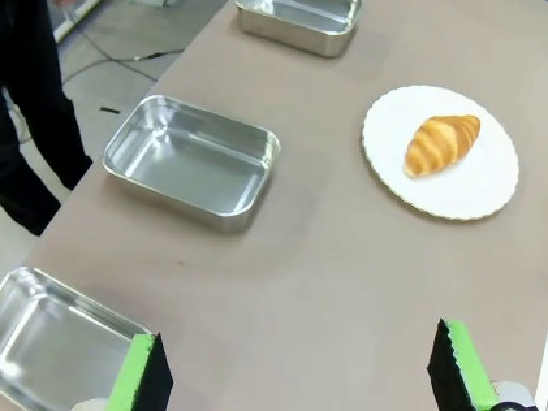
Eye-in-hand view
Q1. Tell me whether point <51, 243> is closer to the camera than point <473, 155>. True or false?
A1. True

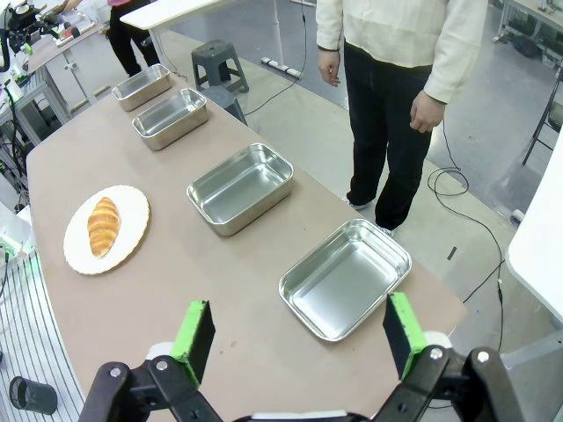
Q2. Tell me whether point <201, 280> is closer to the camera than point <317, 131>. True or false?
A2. True

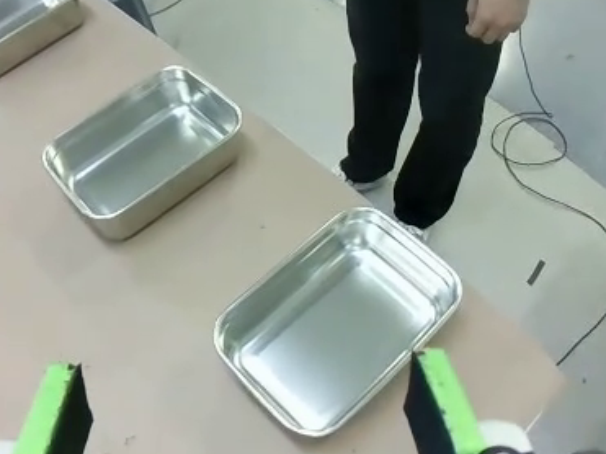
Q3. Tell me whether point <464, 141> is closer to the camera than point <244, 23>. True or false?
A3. True

